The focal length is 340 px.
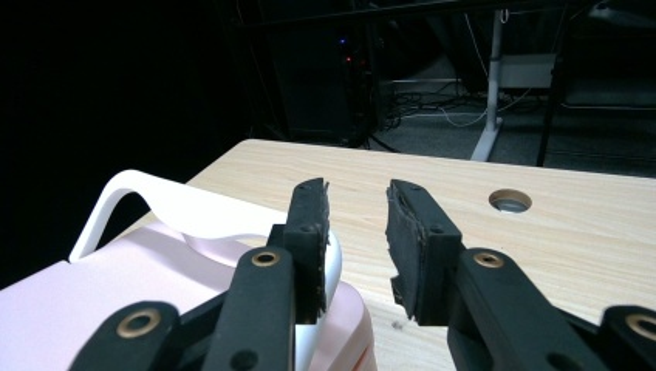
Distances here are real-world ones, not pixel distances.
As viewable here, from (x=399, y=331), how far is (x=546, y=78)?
146.2 centimetres

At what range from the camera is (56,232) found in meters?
0.810

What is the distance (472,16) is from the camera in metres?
1.531

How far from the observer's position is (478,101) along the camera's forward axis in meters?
1.936

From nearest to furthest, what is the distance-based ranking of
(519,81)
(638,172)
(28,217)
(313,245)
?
(313,245), (28,217), (638,172), (519,81)

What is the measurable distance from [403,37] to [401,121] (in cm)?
50.8

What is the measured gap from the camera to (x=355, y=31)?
1577 mm

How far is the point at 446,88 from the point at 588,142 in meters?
0.865

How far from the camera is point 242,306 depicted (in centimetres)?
5.6

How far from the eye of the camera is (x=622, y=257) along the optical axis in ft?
1.093

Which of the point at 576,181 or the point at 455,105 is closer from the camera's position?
the point at 576,181

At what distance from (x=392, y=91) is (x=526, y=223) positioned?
1.852 metres

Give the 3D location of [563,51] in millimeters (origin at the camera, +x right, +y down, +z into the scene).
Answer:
(680, -384, 959)

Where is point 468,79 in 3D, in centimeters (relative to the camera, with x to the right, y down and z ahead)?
(80.8, -60.7, 192.5)

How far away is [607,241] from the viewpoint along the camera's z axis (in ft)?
1.153

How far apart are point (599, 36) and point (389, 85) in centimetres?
119.7

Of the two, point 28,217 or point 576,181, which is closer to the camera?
point 576,181

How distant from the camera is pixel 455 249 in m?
0.075

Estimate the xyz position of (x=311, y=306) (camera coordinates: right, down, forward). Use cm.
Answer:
(-0.4, 2.9, 7.9)

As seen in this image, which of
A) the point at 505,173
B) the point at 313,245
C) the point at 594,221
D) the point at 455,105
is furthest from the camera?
the point at 455,105

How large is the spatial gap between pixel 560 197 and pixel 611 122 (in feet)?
5.056

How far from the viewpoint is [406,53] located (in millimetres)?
2057

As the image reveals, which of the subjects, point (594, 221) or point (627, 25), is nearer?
point (594, 221)
